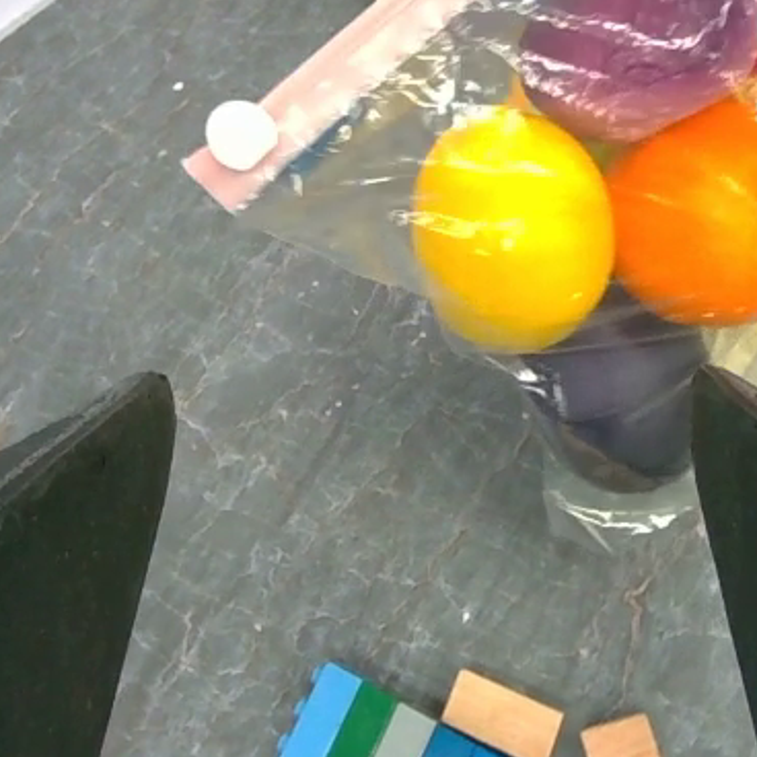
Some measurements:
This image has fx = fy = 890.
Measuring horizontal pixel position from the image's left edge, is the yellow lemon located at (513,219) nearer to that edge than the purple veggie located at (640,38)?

yes

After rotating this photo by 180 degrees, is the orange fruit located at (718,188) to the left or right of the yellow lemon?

left

